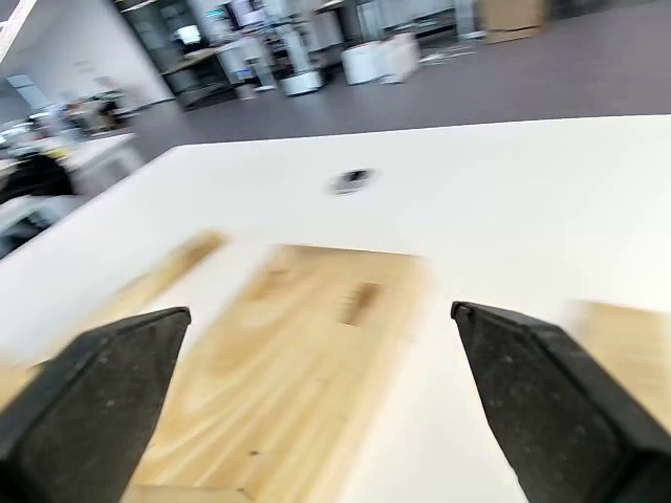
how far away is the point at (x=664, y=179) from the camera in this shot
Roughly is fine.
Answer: Estimated at 9 inches.
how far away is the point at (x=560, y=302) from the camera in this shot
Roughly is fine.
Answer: Estimated at 8 inches.
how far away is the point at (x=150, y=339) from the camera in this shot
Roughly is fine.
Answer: Estimated at 3 inches.
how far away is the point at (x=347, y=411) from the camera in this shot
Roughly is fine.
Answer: Estimated at 7 inches.
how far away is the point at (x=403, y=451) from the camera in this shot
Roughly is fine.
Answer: Estimated at 6 inches.
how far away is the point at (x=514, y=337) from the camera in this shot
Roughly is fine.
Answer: Estimated at 3 inches.
